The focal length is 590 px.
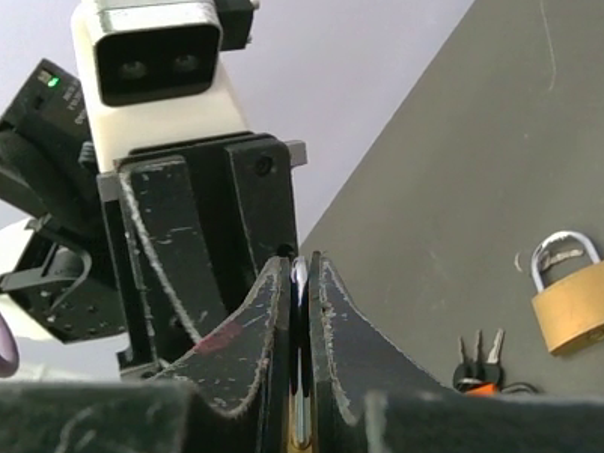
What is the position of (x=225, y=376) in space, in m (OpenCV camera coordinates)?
(-0.010, 0.020, 0.079)

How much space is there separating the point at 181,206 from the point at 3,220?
1.952 ft

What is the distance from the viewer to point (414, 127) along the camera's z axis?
2.438 feet

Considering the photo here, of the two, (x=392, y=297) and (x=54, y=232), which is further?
(x=392, y=297)

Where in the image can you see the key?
(479, 351)

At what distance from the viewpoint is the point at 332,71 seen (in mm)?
799

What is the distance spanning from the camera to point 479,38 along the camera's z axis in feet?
2.410

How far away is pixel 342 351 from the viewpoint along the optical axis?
89mm

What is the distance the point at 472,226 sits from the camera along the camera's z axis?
580mm

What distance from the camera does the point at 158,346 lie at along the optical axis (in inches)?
8.58

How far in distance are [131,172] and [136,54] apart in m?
0.038

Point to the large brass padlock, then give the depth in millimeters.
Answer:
(582, 300), 431 millimeters

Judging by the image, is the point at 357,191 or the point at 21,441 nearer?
the point at 21,441

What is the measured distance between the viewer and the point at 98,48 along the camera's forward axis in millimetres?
183

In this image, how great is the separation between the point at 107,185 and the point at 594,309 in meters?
0.357

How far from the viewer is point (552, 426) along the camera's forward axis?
1.33 inches

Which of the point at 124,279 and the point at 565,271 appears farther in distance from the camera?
the point at 565,271

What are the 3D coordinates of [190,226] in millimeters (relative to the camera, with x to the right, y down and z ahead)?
(-37, 0, 198)

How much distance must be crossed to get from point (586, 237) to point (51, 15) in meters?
0.600
